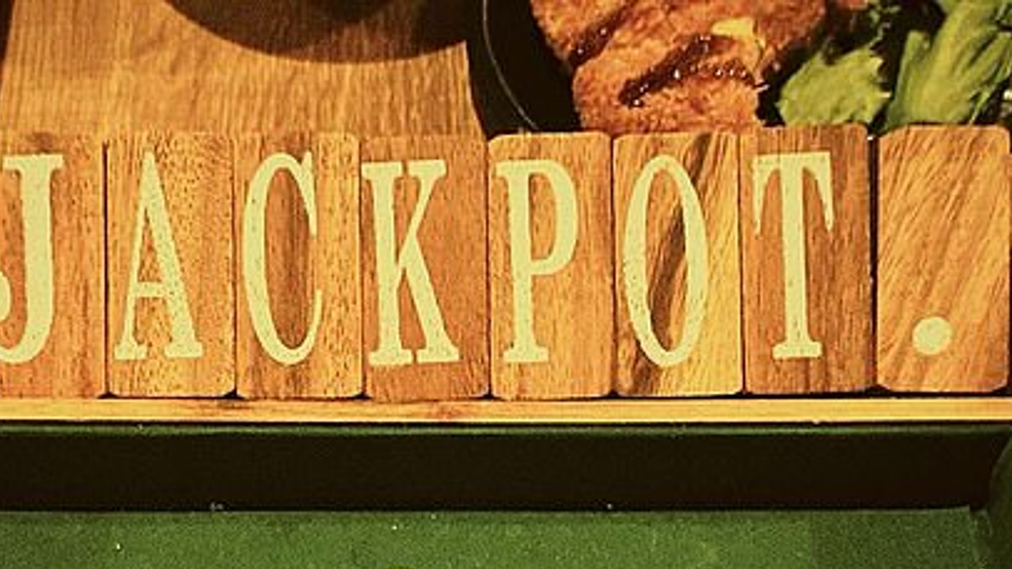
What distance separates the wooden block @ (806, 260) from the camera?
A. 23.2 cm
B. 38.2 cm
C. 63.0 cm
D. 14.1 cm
B
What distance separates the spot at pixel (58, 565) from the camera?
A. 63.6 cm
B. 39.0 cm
B
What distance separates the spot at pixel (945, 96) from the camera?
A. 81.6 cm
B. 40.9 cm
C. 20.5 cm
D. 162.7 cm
B
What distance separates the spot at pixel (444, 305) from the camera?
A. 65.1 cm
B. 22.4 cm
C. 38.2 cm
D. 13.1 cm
C
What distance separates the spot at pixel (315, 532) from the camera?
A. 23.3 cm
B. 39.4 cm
B
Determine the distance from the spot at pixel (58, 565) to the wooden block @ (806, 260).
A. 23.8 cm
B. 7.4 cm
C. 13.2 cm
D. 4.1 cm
C
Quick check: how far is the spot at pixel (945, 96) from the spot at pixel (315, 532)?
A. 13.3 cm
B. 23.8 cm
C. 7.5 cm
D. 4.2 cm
A
